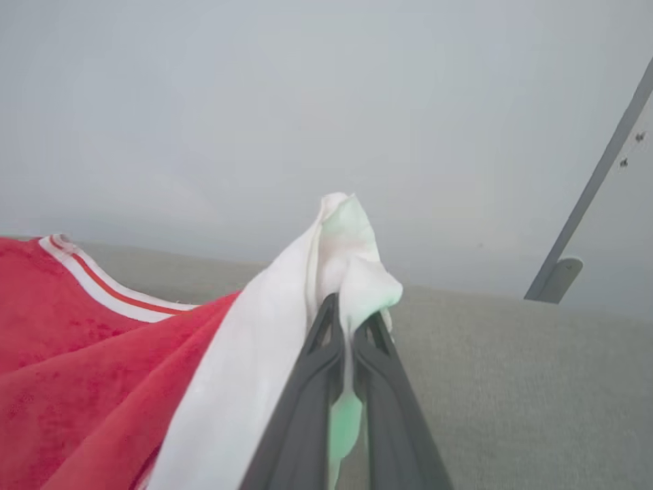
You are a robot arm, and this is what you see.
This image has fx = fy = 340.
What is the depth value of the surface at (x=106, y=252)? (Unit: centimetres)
around 46.9 cm

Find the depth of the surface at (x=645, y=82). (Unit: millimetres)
around 330 mm

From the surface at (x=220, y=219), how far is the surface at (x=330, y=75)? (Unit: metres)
around 0.303 m

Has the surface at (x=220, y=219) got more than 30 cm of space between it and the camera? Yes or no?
yes

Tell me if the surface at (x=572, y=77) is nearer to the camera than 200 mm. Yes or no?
no

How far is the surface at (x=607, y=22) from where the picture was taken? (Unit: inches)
around 11.6 in

